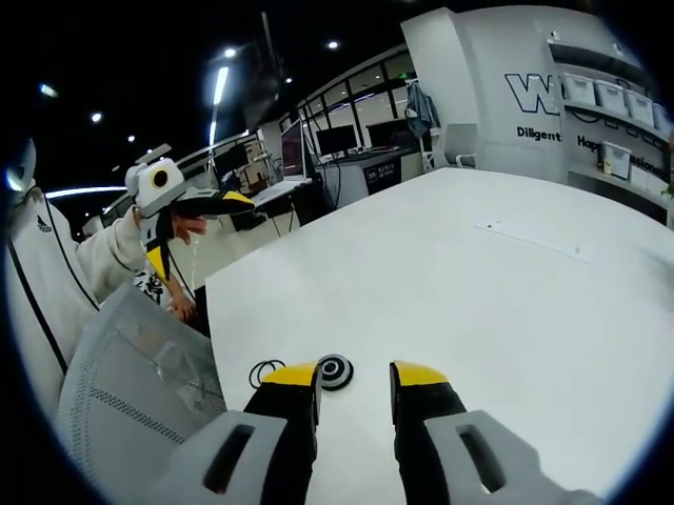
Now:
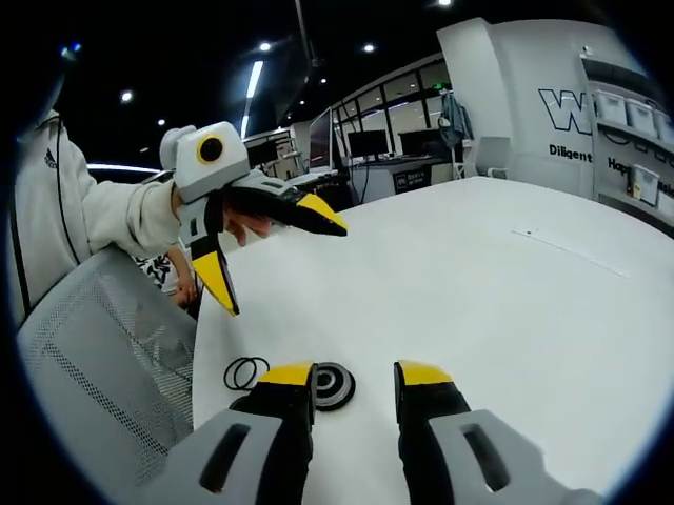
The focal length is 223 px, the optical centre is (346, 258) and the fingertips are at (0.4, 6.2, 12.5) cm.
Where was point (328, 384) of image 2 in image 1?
[332, 370]
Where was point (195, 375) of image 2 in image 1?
[223, 381]
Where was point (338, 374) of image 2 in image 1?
[340, 362]
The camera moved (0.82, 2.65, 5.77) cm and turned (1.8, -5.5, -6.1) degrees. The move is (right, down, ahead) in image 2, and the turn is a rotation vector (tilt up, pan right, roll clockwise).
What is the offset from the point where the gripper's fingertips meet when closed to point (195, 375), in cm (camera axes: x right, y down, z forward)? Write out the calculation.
In image 1: (223, 381)
Lens distortion: too large to triangulate
Estimated depth ≈ 18.8 cm
Right of the camera ≈ -17.6 cm
Down from the camera ≈ 13.6 cm
From the fingertips = (right, down, depth) − fingertips = (-17.6, 13.6, 18.8) − (0.4, 6.2, 12.5) = (-18.0, 7.4, 6.3) cm
If I closed now, would that point be between the fingertips? no
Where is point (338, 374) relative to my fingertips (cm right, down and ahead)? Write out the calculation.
In image 1: (340, 362)
Lens distortion: too large to triangulate
Estimated depth ≈ 16.0 cm
Right of the camera ≈ -0.7 cm
Down from the camera ≈ 9.2 cm
From the fingertips = (right, down, depth) − fingertips = (-0.7, 9.2, 16.0) − (0.4, 6.2, 12.5) = (-1.1, 3.0, 3.5) cm
If I closed now, would that point be between the fingertips? no
